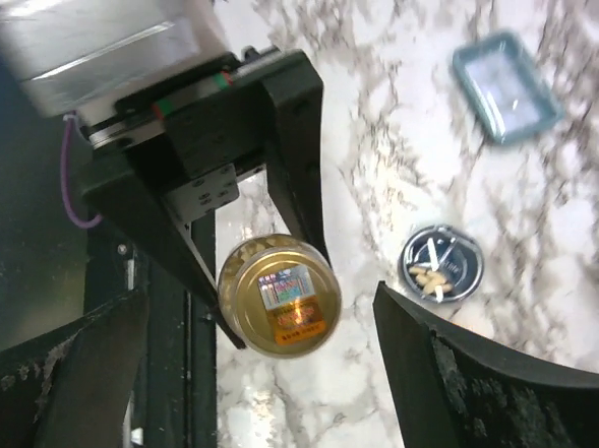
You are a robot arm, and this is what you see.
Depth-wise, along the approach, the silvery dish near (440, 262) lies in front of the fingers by 0.15 m.
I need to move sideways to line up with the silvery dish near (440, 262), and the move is 0.16 m right.
